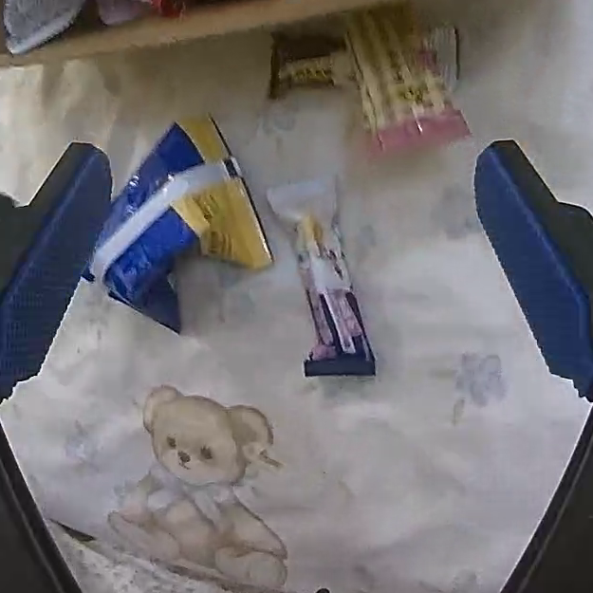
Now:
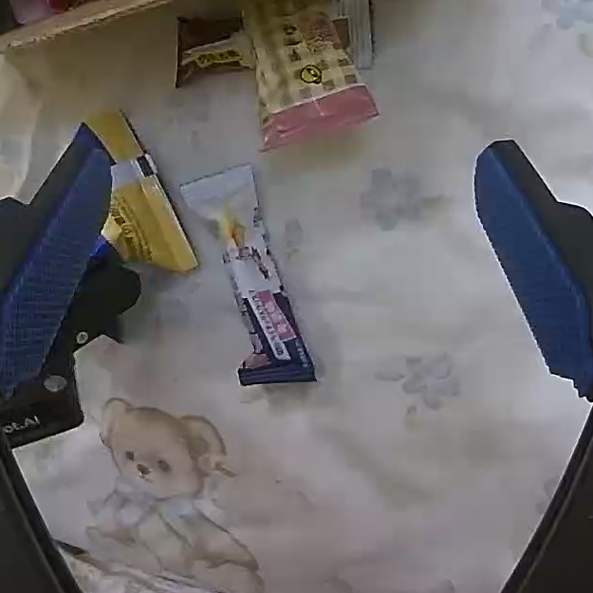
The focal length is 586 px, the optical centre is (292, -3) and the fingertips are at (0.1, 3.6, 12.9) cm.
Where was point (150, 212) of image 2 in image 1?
[232, 211]
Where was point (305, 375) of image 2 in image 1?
[365, 368]
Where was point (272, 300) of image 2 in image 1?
[343, 297]
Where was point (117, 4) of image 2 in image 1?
[228, 16]
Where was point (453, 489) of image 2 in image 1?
[488, 482]
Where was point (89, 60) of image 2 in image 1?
[178, 65]
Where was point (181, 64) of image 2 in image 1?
[276, 77]
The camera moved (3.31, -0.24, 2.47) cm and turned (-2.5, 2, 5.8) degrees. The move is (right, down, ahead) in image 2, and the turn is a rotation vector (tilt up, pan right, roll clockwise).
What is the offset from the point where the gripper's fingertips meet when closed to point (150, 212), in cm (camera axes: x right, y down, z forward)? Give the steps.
In image 1: (232, 211)
Lens distortion: too large to triangulate
Depth by eye ≈ 22.7 cm
Right of the camera ≈ -5.9 cm
Down from the camera ≈ 8.9 cm
Offset = (right, down, depth) - fingertips = (-5.9, 8.9, 22.7) - (0.1, 3.6, 12.9) = (-6.0, 5.3, 9.8) cm
Between the fingers? no
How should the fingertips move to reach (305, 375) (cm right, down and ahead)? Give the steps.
In image 1: (365, 368)
Lens distortion: too large to triangulate
Depth by eye ≈ 18.8 cm
Right of the camera ≈ 0.5 cm
Down from the camera ≈ 14.3 cm
Offset = (right, down, depth) - fingertips = (0.5, 14.3, 18.8) - (0.1, 3.6, 12.9) = (0.4, 10.7, 5.9) cm
Between the fingers? no
